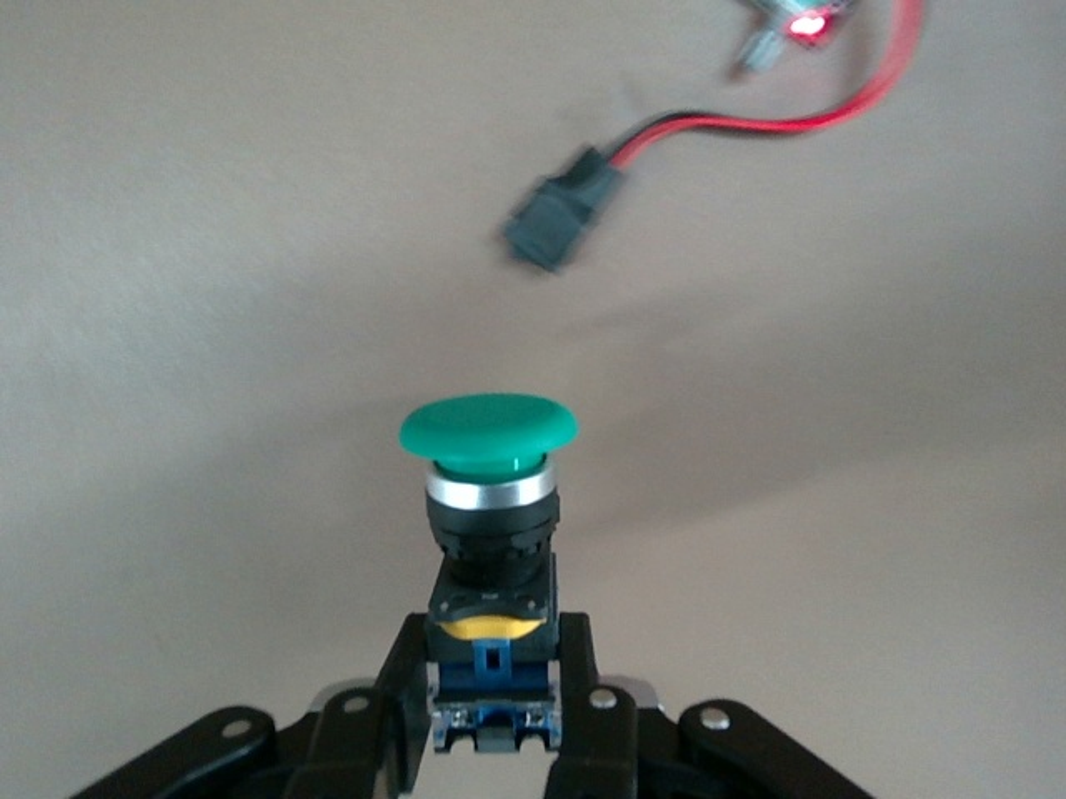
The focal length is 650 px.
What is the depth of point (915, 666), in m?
0.251
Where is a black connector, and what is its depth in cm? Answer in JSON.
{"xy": [558, 218], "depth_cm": 18.6}
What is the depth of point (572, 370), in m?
0.214
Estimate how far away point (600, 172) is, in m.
0.184
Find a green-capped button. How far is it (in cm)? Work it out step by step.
Location: (487, 426)
Edges: (398, 437), (575, 437)
Apparent size = 575 - 398 = 177 px
True size ≈ 4.0 cm
Distance = focal length · true size / apparent size = 650 · 4.0 / 177 = 14.7 cm
